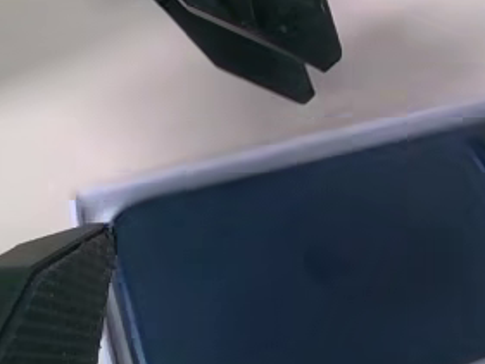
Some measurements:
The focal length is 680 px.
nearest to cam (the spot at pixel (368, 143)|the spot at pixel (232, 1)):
spot at pixel (232, 1)
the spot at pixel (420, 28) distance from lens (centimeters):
28.5
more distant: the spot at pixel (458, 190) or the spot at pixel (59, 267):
spot at pixel (458, 190)
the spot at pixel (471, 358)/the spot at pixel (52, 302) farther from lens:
spot at pixel (471, 358)
